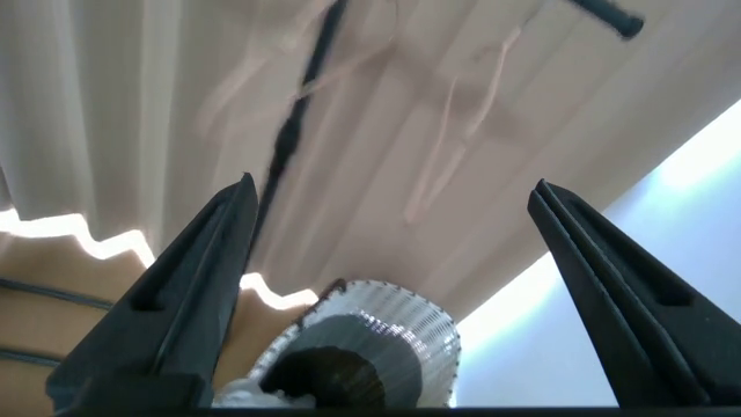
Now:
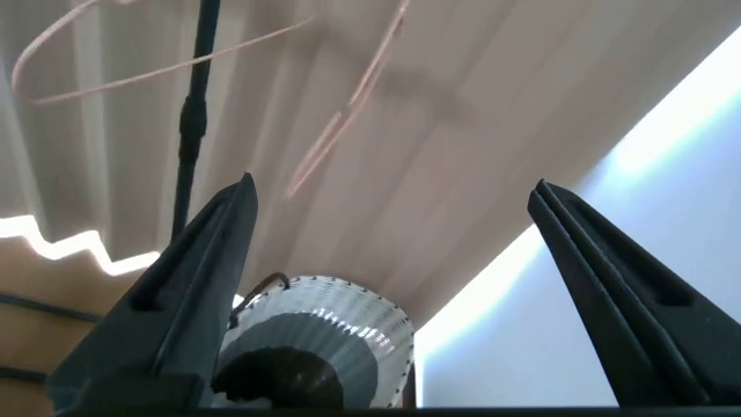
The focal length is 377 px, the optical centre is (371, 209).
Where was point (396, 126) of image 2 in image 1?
[450, 139]
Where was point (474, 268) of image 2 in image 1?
[511, 274]
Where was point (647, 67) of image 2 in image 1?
[700, 92]
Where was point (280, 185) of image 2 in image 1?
[331, 190]
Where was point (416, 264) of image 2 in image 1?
[451, 268]
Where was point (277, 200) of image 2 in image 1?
[325, 204]
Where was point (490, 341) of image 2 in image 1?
[527, 345]
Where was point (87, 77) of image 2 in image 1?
[162, 84]
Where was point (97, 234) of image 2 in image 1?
[148, 230]
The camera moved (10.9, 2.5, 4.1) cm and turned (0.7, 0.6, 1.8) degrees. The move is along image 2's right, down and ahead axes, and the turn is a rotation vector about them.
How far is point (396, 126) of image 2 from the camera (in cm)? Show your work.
Same point in image 1: (450, 139)
Lens distortion: small
Corrected for the turn = (450, 139) rotated by (-0.7, -0.6, -1.8) degrees = (444, 142)
Disparity in x = 444 - 396 = 48 px
Pixels from centre = 444 - 371 = 73 px
Depth = (focal length × move right - pixels from centre × move ahead) / disparity = (377 × 10.9 - 73 × 4.1) / 48 = (4109.3 - 299.3) / 48 = 3810 / 48 = 79.4 cm
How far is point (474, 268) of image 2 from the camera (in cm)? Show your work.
Same point in image 1: (511, 274)
Lens distortion: small
Corrected for the turn = (511, 274) rotated by (-0.7, -0.6, -1.8) degrees = (509, 274)
Disparity in x = 509 - 474 = 35 px
Pixels from centre = 509 - 371 = 138 px
Depth = (focal length × move right - pixels from centre × move ahead) / disparity = (377 × 10.9 - 138 × 4.1) / 35 = (4109.3 - 565.8) / 35 = 3543.5 / 35 = 101.2 cm
